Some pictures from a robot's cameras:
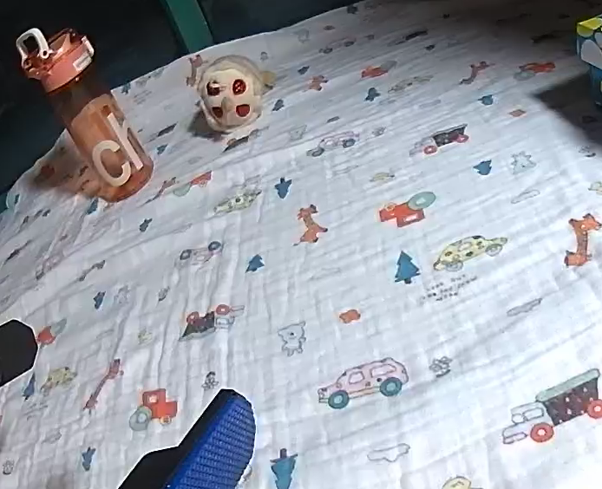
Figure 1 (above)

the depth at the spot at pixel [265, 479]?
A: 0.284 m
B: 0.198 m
A

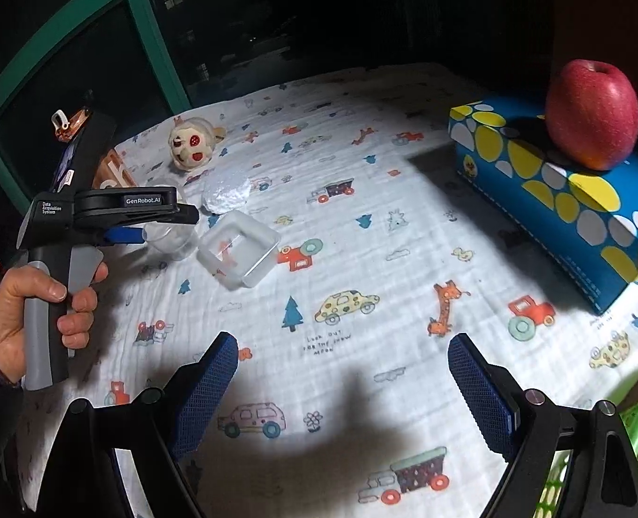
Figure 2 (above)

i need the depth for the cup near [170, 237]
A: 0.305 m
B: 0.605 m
A

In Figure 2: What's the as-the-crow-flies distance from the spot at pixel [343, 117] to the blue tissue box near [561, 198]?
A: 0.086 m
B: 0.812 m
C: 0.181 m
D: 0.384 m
D

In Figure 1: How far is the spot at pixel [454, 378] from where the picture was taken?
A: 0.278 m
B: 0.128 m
A

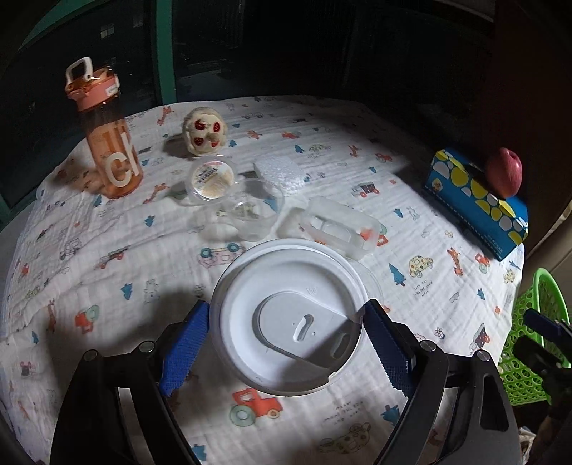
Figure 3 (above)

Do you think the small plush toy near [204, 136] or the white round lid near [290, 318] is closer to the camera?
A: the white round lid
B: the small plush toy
A

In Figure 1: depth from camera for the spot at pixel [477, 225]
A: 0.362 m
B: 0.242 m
A

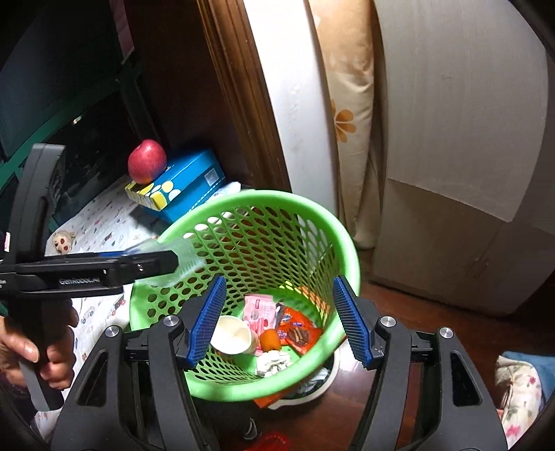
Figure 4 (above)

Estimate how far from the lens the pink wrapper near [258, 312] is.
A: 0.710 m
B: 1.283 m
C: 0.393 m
C

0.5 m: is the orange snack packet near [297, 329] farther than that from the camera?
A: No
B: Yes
A

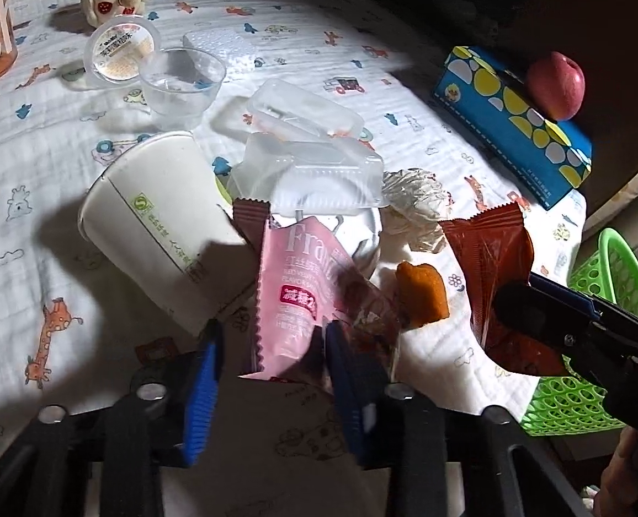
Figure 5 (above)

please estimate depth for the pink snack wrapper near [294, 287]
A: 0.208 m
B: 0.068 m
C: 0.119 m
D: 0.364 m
C

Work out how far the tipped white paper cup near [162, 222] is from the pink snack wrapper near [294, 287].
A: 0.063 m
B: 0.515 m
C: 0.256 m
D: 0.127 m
A

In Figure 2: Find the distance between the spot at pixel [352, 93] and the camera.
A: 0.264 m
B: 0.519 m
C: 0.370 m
B

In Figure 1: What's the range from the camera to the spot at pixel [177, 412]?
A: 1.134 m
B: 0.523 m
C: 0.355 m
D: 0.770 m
C

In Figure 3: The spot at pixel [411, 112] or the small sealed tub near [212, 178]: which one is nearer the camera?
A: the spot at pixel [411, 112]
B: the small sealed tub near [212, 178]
B

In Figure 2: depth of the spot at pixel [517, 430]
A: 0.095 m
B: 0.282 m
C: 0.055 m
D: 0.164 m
C

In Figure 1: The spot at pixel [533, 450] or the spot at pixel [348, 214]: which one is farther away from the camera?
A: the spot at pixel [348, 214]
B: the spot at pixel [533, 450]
A

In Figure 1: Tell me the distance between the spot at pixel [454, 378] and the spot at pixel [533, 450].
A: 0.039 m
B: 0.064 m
B

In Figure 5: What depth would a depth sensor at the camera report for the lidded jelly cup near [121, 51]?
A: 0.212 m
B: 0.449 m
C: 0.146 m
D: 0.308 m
A

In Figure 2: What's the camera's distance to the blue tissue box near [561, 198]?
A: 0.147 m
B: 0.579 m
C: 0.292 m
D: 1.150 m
A

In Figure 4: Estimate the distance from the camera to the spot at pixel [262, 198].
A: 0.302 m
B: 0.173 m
A

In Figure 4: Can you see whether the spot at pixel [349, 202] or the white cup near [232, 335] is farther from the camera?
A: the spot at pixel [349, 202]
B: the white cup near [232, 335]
A

